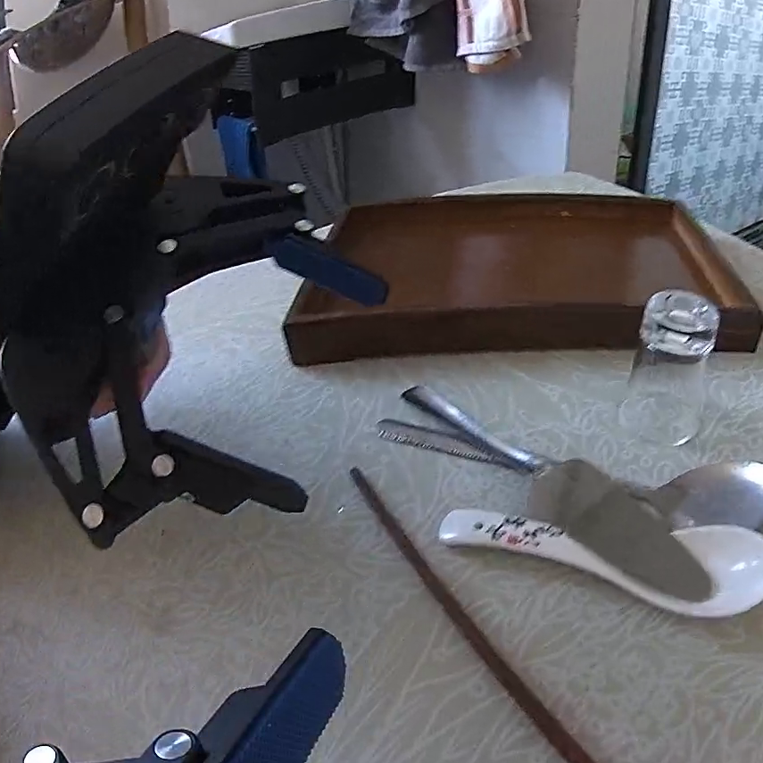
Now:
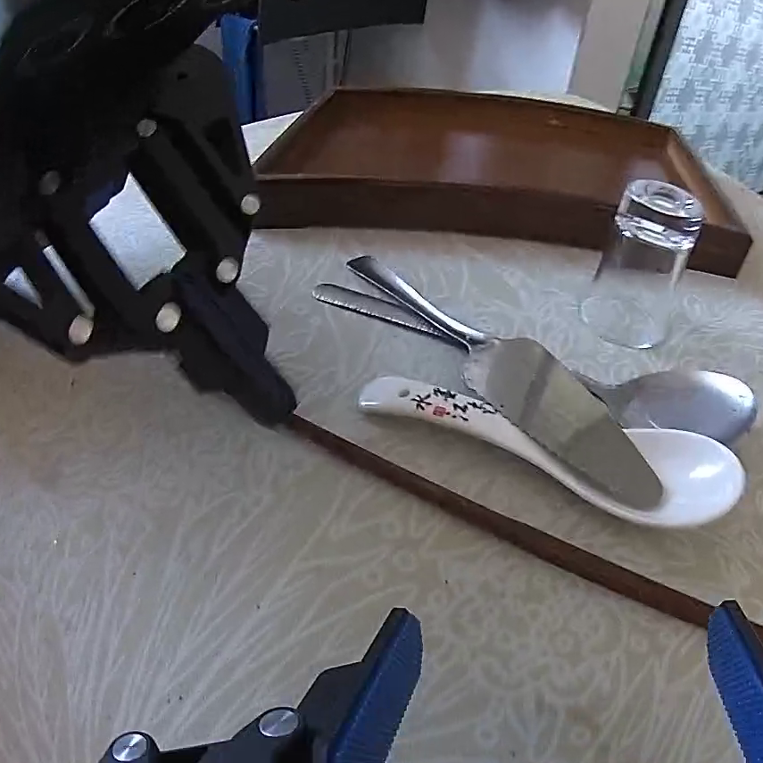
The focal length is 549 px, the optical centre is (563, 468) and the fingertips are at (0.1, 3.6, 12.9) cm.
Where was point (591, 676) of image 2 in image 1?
[667, 746]
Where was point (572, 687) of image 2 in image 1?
[653, 757]
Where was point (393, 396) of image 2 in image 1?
[470, 529]
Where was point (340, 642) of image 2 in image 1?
[456, 747]
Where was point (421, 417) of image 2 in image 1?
[497, 545]
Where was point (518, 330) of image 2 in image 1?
[568, 448]
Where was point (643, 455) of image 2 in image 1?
[692, 554]
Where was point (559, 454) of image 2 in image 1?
[619, 564]
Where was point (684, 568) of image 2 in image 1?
[736, 644]
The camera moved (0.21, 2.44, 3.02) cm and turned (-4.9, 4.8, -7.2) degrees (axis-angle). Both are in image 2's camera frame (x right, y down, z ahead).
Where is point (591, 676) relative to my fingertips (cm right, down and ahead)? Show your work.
In image 1: (667, 746)
Lens distortion: too large to triangulate
Estimated depth ≈ 14.6 cm
Right of the camera ≈ 0.8 cm
Down from the camera ≈ 5.8 cm
From the fingertips = (right, down, depth) - fingertips = (0.8, 5.8, 14.6) - (0.1, 3.6, 12.9) = (0.7, 2.2, 1.7) cm
Would closing now pinch that exact spot? no
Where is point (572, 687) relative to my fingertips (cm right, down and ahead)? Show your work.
In image 1: (653, 757)
Lens distortion: too large to triangulate
Estimated depth ≈ 14.3 cm
Right of the camera ≈ 0.2 cm
Down from the camera ≈ 6.0 cm
From the fingertips = (right, down, depth) - fingertips = (0.2, 6.0, 14.3) - (0.1, 3.6, 12.9) = (0.1, 2.4, 1.4) cm
Would closing now pinch that exact spot? no
